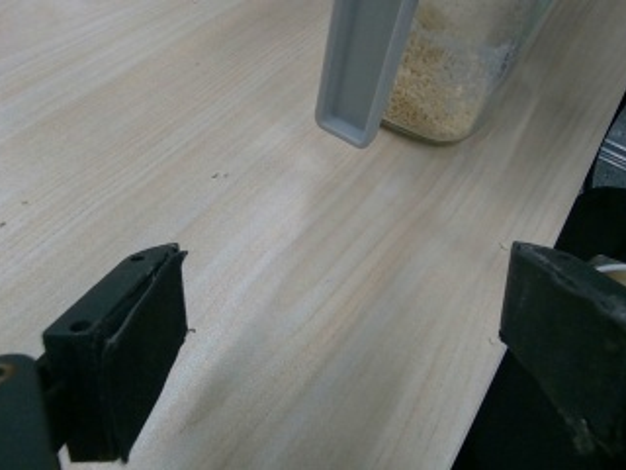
**Tell me the distance from the viewpoint to the point at column 337, row 369. Use centimetres.**
12.7 cm

**The point at column 458, row 167 and the point at column 200, row 298: which of them is farther from the lens?**
the point at column 458, row 167

**The point at column 310, row 194 closer than the point at column 405, row 418? Write 1 for yes and 0 for no.**
0

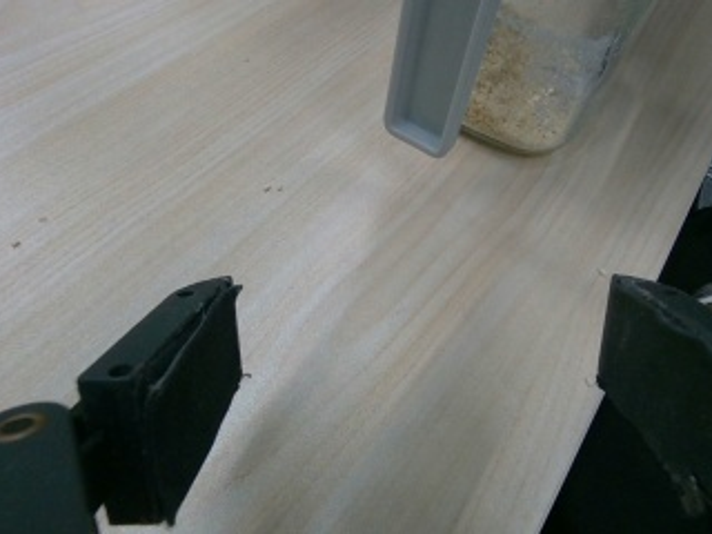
**Tell me the distance from the viewpoint to the point at column 292, row 297. Use centimetres.**
13.9 cm

**The point at column 443, row 283 and the point at column 710, row 452: which of them is farther from the lens?**
the point at column 443, row 283

**The point at column 363, row 245 closer than the point at column 517, row 506? Write 1 for yes and 0 for no.**
0

